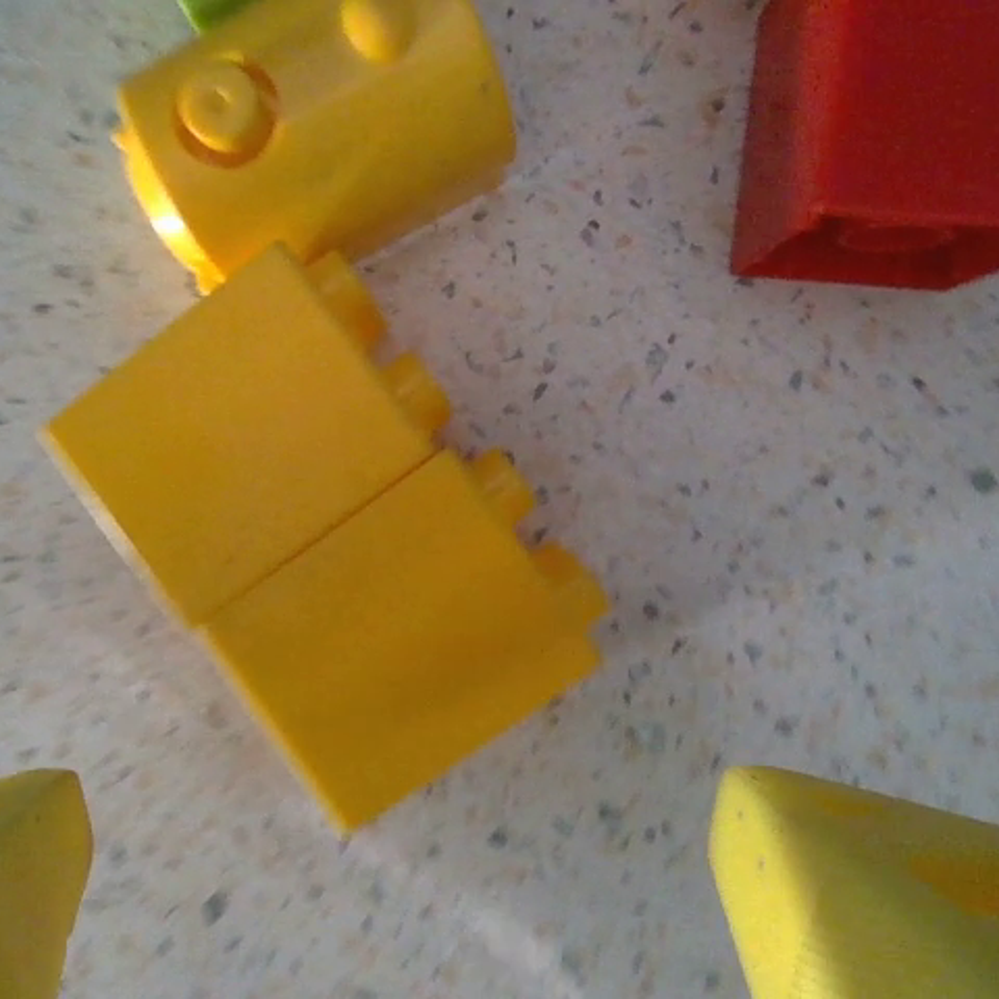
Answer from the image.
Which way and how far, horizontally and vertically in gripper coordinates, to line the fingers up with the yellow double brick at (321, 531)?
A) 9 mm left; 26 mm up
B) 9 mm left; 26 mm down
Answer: A
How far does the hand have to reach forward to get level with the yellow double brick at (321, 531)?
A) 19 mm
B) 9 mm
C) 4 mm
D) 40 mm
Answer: A
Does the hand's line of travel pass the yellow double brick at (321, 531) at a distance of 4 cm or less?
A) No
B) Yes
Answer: B
